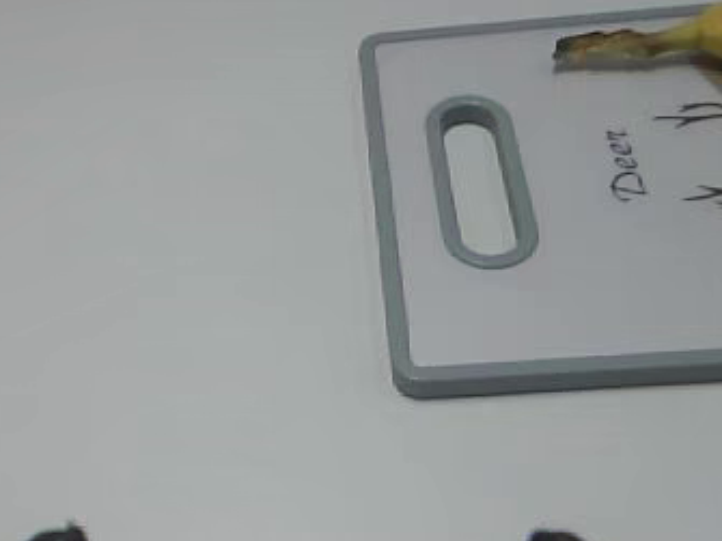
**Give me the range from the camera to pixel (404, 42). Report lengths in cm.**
It's about 55.5 cm away.

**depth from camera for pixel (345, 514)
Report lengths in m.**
0.378 m, roughly.

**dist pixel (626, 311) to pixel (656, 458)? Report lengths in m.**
About 0.064 m apart.

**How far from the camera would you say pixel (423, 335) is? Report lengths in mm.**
It's 425 mm away.

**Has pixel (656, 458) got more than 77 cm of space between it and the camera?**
no

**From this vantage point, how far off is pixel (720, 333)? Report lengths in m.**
That's 0.420 m.

